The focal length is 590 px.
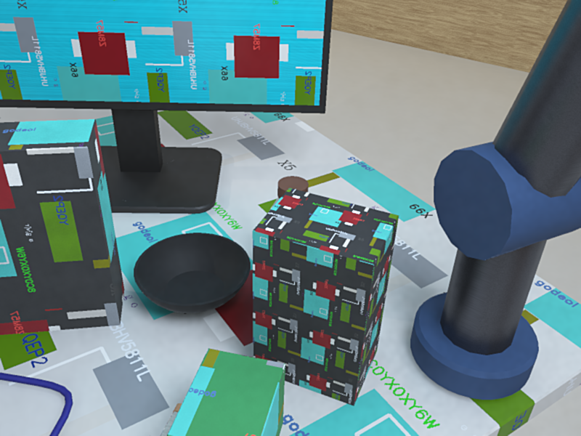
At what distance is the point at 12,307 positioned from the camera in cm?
55.4

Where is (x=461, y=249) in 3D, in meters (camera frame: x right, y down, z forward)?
(0.137, 0.025, 0.469)

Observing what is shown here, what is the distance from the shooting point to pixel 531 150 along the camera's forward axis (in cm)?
40.2

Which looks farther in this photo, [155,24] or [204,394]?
[155,24]

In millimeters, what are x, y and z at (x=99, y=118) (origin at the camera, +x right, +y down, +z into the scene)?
(-320, -166, 984)

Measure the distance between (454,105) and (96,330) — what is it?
2337 mm

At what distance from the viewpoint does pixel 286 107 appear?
0.76 meters

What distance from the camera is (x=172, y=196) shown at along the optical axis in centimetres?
77.1

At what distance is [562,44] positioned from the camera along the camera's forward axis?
0.36 metres

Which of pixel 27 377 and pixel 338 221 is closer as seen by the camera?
pixel 338 221

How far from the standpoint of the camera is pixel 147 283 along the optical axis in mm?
615

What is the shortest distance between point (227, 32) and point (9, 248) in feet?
1.17

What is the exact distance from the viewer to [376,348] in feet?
1.84

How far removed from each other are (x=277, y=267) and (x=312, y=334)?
69mm

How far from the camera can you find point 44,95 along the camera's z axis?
74.5 centimetres

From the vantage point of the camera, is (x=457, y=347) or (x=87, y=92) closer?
(x=457, y=347)

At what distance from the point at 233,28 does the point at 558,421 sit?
1065 millimetres
